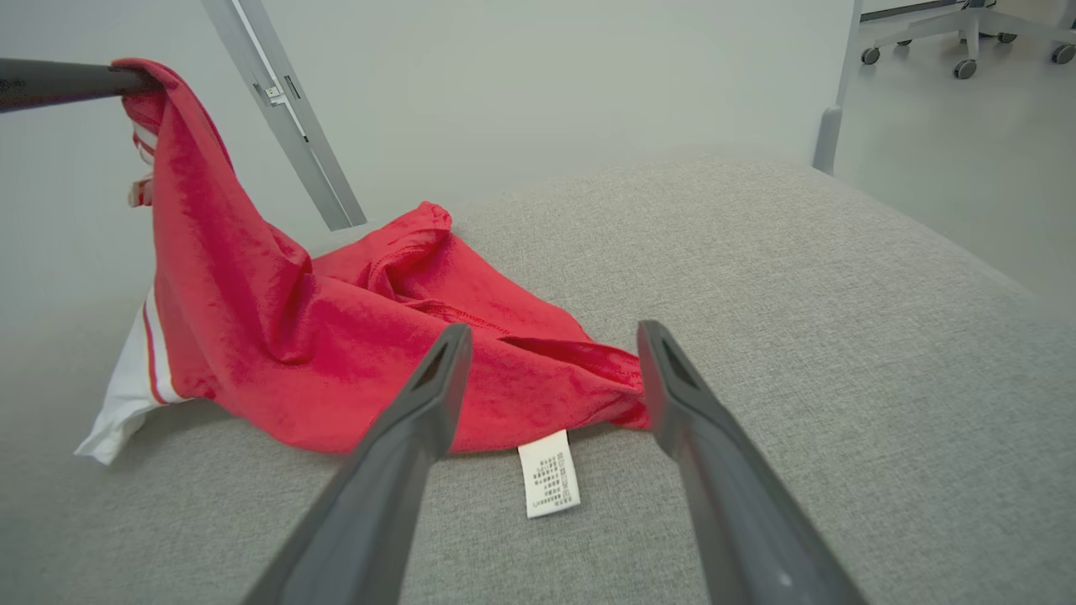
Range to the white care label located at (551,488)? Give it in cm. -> about 18.5 cm
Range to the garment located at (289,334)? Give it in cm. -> about 23.9 cm
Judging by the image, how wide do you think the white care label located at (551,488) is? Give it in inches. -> about 0.9 in
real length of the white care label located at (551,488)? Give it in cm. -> about 3.2 cm
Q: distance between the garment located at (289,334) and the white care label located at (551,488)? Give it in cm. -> about 17.3 cm
